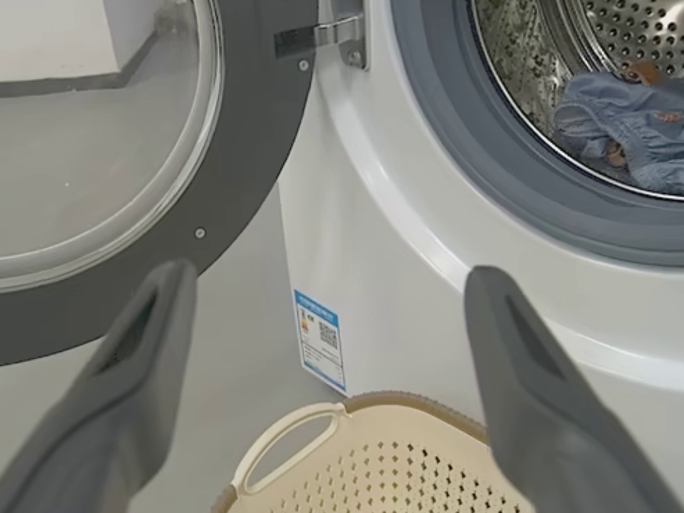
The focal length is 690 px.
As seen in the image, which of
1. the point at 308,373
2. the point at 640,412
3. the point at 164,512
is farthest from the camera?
the point at 308,373

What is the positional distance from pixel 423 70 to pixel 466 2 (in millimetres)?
68

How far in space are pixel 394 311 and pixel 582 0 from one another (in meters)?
0.36

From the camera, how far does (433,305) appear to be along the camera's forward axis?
1.784 feet

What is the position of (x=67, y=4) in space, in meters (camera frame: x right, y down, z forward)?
(-0.152, -0.139, 0.357)

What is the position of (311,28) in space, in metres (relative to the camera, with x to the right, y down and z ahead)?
(-0.021, -0.159, 0.460)

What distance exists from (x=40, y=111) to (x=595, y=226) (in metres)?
0.35

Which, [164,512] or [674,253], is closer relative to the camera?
[674,253]

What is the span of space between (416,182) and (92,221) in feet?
0.78

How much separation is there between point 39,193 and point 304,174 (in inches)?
9.34

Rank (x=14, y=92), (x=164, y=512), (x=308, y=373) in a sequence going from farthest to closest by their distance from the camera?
(x=308, y=373) → (x=164, y=512) → (x=14, y=92)

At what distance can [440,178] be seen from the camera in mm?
502

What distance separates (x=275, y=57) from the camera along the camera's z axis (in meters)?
0.45

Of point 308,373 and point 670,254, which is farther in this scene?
point 308,373

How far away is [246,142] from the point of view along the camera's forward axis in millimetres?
471

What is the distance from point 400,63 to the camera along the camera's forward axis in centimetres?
47.3

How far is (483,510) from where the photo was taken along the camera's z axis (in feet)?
1.78

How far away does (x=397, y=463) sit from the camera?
0.58 m

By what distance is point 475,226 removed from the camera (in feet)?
1.65

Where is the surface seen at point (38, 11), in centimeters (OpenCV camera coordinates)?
(-16.6, -13.3, 35.1)

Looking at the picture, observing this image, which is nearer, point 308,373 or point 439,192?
point 439,192

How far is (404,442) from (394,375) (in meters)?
0.07

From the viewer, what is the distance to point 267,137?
0.48 m
